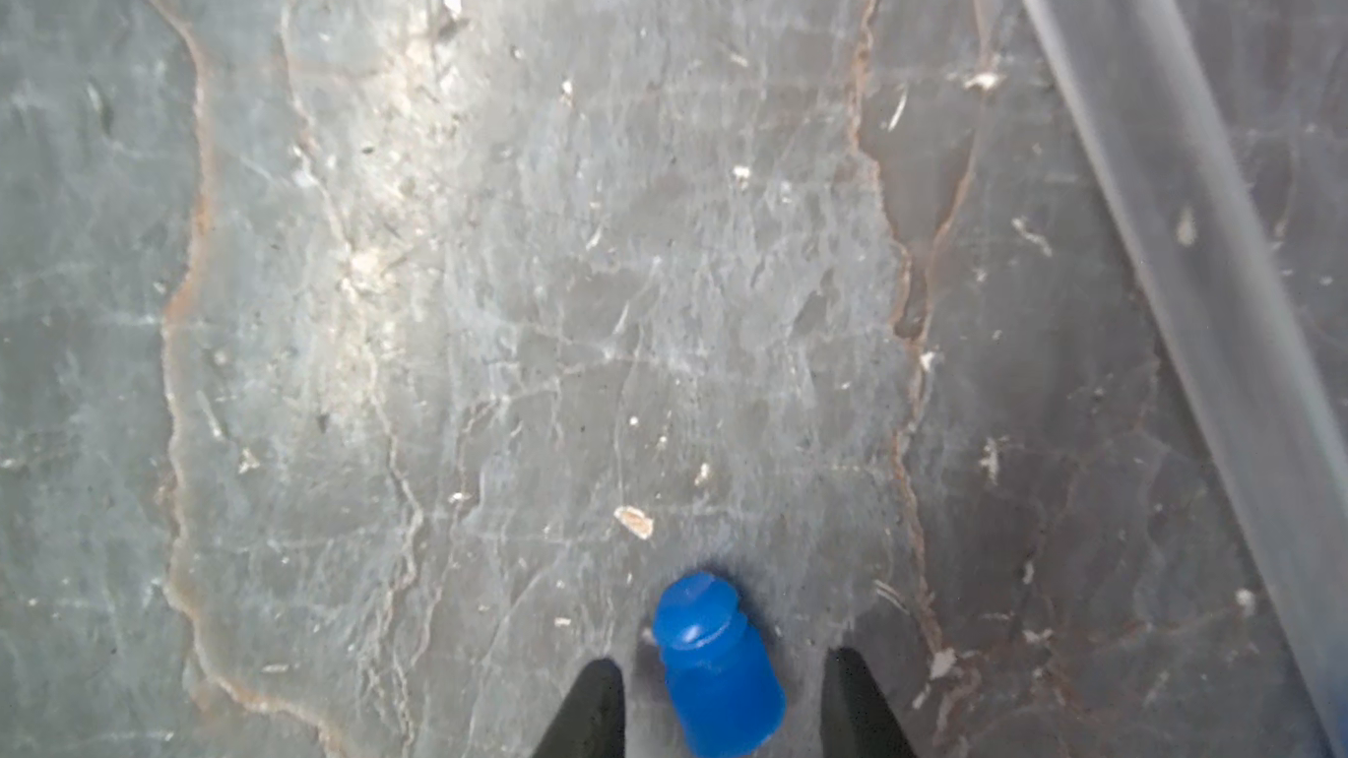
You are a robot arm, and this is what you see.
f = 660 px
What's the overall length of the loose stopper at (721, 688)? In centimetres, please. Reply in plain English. At full length, the loose stopper at (721, 688) measures close to 2.8 centimetres.
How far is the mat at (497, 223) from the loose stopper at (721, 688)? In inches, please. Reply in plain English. A string stretched from the mat at (497, 223) to the loose stopper at (721, 688) would measure 2.9 inches.
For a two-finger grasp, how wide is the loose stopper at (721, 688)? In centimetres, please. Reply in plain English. The width of the loose stopper at (721, 688) is 1.6 centimetres.
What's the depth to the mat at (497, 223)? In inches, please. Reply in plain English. In this image, the depth of the mat at (497, 223) is roughly 3.7 inches.
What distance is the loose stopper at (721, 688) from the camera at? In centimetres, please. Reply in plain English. The camera sees the loose stopper at (721, 688) at a depth of 10.1 centimetres.
